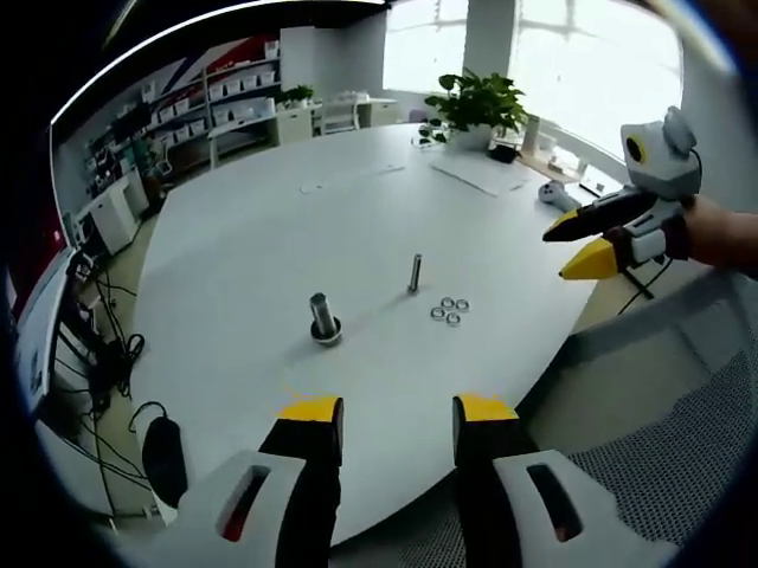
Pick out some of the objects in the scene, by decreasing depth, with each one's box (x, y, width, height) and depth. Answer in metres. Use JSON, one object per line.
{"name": "white storage bin", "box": [213, 109, 17, 18], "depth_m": 3.140}
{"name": "white cabinet", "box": [358, 101, 42, 27], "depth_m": 2.672}
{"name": "white chair", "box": [316, 93, 43, 42], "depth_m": 2.534}
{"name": "white cabinet", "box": [272, 109, 41, 37], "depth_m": 2.292}
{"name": "green potted plant", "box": [419, 69, 109, 81], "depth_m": 0.730}
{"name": "white game controller", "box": [538, 180, 42, 32], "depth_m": 0.559}

